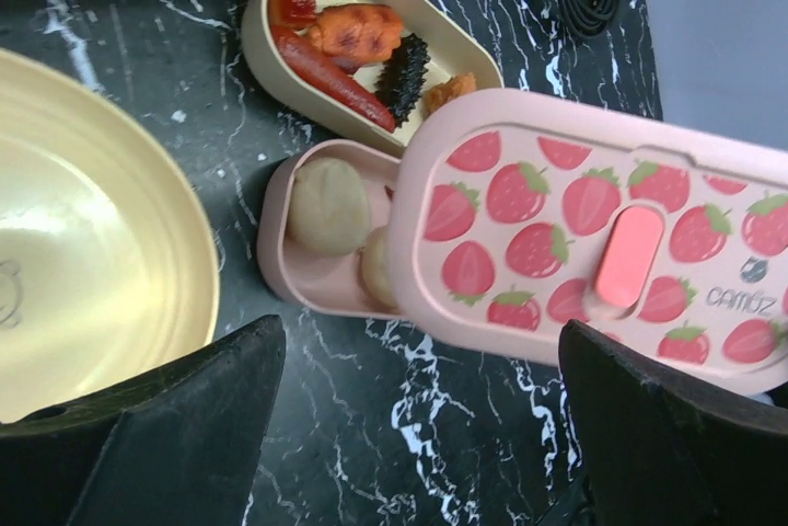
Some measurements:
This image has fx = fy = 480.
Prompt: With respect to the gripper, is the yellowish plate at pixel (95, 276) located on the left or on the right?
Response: Left

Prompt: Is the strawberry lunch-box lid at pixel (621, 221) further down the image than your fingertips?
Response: No

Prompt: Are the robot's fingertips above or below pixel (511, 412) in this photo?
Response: Above

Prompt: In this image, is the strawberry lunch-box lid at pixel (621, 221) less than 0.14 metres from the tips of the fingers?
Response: Yes

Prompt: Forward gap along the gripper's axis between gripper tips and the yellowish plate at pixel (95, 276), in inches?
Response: Around 2.4 inches

